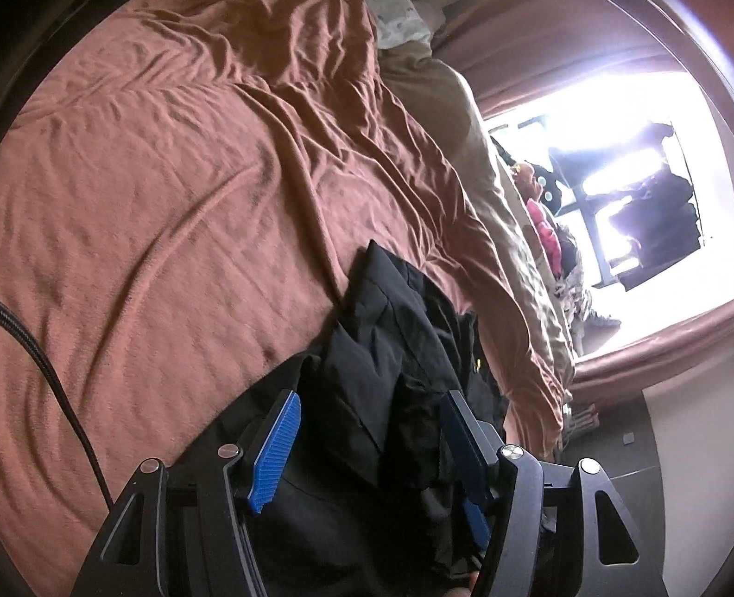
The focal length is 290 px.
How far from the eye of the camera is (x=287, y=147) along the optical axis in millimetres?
300

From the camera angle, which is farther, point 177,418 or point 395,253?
point 395,253

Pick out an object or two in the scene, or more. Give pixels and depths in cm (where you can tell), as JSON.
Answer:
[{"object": "beige blanket", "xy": [496, 193], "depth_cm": 82.4}, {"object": "black cable", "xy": [55, 383]}, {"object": "brown sheet", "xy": [180, 207], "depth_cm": 18.0}, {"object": "bright window", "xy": [621, 151]}]

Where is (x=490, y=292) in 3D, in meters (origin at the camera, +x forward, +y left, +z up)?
(0.613, -0.280, 0.018)

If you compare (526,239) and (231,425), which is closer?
(231,425)

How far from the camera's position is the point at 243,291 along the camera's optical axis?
0.208 m

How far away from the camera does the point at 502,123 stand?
4.460 ft

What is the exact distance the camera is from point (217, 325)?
181 mm

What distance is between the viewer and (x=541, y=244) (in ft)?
4.065

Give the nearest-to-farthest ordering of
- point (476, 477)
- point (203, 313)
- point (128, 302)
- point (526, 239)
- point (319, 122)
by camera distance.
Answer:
point (476, 477), point (128, 302), point (203, 313), point (319, 122), point (526, 239)

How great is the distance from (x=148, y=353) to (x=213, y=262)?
86 mm

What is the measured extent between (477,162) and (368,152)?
1.542ft

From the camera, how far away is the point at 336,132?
1.370 ft

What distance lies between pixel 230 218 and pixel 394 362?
0.691ft

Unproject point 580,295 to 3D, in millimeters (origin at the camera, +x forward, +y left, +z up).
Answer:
(1351, -1259, 40)

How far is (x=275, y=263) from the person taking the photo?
243 millimetres

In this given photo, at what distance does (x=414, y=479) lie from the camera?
0.208 metres

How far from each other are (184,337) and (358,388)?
0.143 meters
